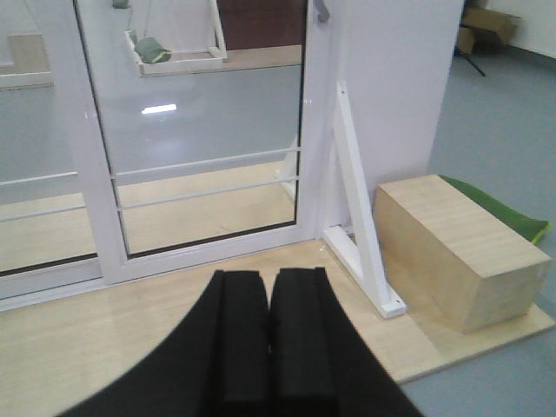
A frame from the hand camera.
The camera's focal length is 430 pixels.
* **the surface at (229, 69) distance to camera:** 46.3in
* **the surface at (403, 240) z distance from camera:** 54.8in
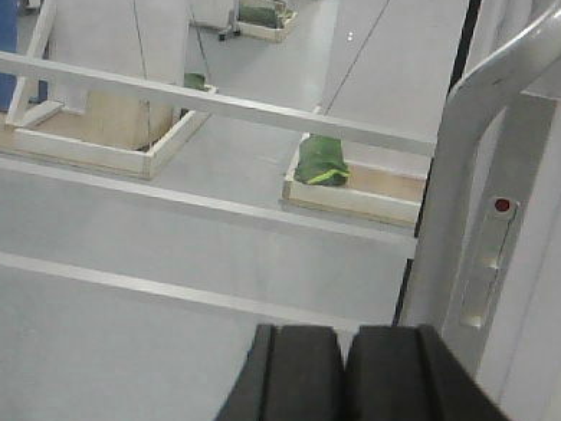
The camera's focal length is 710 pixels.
* **the surface at (412, 249) distance to camera:** 17.3in
* **the green bag seen at (324, 165) z distance from camera:** 16.9in
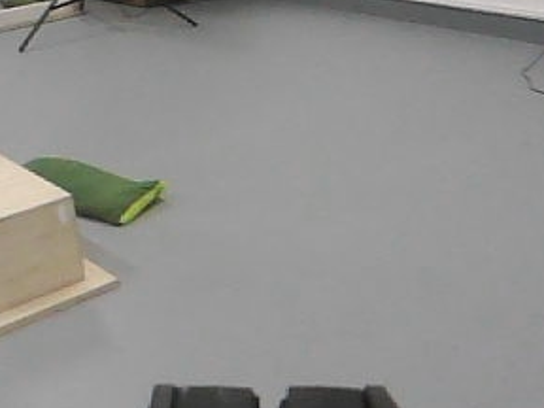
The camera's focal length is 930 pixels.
* **the surface at (46, 280) distance to camera:** 80.2in
* **the surface at (261, 284) z distance from camera:** 81.2in
